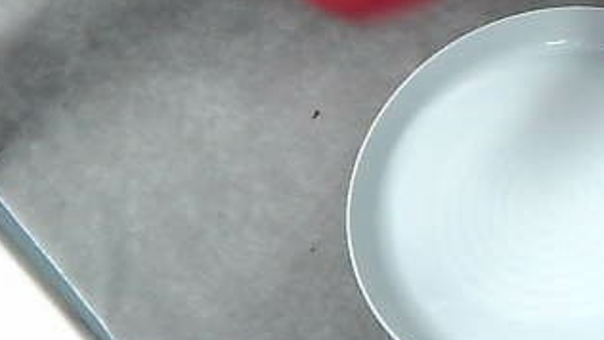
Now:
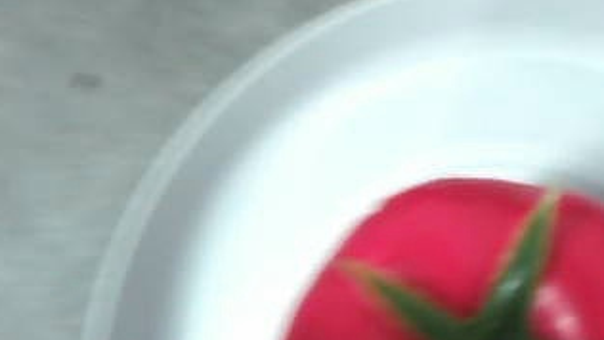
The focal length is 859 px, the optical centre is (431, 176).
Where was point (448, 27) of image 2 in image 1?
[506, 45]
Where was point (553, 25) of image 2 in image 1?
[558, 35]
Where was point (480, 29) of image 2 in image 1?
[523, 44]
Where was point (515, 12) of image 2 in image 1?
[538, 32]
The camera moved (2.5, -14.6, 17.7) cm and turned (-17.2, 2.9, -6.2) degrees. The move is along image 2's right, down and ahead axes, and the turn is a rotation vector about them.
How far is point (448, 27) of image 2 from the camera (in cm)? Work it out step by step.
Match in image 1: (506, 45)
Lens distortion: small
With the camera's turn undone = (506, 45) rotated by (17.2, -2.9, 6.2) degrees = (497, -231)
Shift in y = -231 - 27 = -258 px
Pixels from centre = -231 - 176 = -407 px
Depth = (focal length · move down - pixels from centre · move ahead) / shift = (859 · (-14.6) - (-407) · 17.7) / (-258) = (-12541.4 - (-7203.9)) / (-258) = -5337.5 / (-258) = 20.7 cm
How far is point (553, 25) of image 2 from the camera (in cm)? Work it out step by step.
Match in image 1: (558, 35)
Lens distortion: small
With the camera's turn undone = (558, 35) rotated by (17.2, -2.9, 6.2) degrees = (555, -236)
Shift in y = -236 - 25 = -261 px
Pixels from centre = -236 - 176 = -412 px
Depth = (focal length · move down - pixels from centre · move ahead) / shift = (859 · (-14.6) - (-412) · 17.7) / (-261) = (-12541.4 - (-7292.4)) / (-261) = -5249 / (-261) = 20.1 cm
